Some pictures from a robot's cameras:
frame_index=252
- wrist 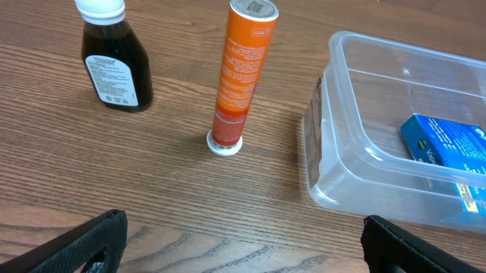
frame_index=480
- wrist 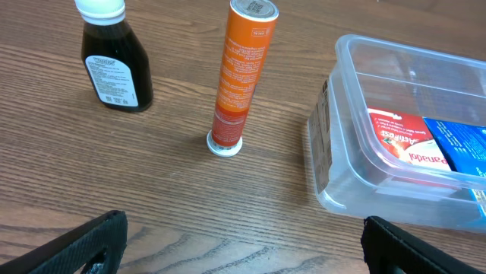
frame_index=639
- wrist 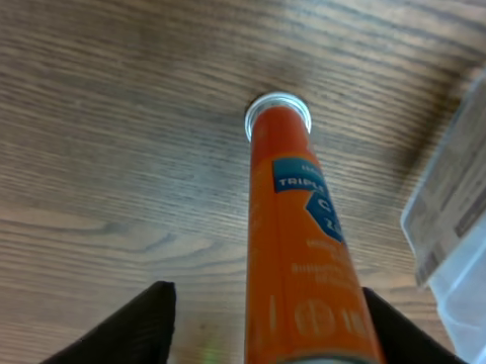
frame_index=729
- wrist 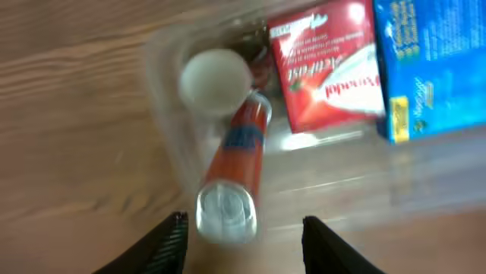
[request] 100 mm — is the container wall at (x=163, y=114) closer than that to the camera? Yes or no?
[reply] no
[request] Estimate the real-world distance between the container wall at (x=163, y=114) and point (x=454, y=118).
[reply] 245 mm
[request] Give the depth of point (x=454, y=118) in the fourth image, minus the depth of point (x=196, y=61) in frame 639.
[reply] 24 mm
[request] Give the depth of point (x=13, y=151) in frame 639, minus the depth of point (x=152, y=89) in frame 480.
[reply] -51 mm
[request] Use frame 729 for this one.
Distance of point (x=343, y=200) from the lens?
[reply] 262 mm
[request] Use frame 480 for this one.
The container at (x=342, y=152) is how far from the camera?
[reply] 172 mm
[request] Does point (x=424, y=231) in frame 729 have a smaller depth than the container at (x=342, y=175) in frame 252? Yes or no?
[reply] no
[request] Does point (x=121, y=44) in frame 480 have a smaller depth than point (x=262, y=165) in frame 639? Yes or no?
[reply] no
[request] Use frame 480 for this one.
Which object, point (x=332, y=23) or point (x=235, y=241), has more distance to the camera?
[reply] point (x=332, y=23)
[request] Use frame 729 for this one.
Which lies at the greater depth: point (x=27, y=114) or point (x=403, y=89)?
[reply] point (x=27, y=114)
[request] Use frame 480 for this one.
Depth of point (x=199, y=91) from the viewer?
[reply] 278 mm
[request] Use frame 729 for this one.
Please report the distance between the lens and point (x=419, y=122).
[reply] 187 mm
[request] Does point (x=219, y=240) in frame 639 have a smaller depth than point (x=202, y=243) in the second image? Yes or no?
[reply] no
